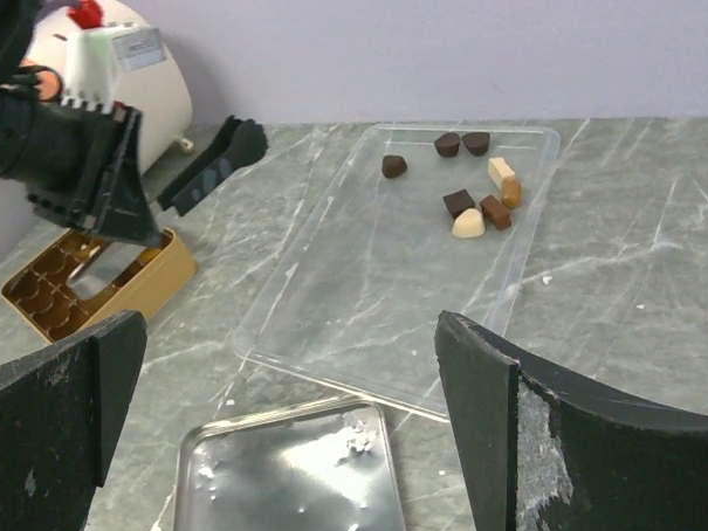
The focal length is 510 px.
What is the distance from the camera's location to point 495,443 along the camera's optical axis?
0.105m

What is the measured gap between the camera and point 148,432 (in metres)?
0.471

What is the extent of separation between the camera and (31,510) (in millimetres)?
85

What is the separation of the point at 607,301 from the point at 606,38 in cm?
29.1

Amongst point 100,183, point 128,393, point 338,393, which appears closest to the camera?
point 128,393

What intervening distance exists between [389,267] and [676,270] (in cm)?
25.4

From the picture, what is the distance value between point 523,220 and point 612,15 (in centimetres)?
22.7

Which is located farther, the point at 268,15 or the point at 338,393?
the point at 268,15

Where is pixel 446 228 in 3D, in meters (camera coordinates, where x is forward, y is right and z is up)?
(0.559, 0.098, 0.040)

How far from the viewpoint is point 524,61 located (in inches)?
23.71

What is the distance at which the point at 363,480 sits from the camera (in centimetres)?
39.8

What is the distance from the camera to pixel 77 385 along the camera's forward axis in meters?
0.102

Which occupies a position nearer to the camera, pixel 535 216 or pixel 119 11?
pixel 535 216

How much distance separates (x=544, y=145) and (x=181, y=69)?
55.1cm

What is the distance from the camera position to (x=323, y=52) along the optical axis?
0.676 m

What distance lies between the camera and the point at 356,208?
0.614 m

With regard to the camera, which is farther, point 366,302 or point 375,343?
point 366,302

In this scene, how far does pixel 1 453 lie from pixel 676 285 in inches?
19.59

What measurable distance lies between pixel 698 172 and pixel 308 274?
405mm

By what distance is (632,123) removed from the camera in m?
0.599

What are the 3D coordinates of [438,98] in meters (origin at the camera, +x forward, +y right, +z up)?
(0.677, 0.109, 0.219)

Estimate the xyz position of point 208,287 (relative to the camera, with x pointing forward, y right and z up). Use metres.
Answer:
(0.585, -0.171, -0.025)

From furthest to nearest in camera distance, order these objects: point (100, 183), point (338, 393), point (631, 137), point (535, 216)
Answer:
point (631, 137) → point (535, 216) → point (338, 393) → point (100, 183)
